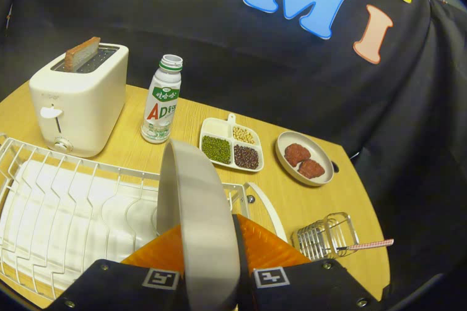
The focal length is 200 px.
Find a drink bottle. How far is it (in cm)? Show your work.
Location: (161, 100)
Opposite edges: (147, 95), (177, 102)
Apparent size = √((177 - 147)² + (102 - 95)²) = 31 px
Real size ≈ 5.1 cm
Distance = focal length × real size / apparent size = 200 × 5.1 / 31 = 32.9 cm
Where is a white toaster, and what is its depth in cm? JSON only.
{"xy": [79, 97], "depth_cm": 21.1}
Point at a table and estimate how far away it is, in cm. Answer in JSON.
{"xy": [312, 199], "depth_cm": 41.0}
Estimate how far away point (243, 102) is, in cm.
70.8
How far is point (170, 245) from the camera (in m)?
0.093
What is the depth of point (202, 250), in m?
0.077
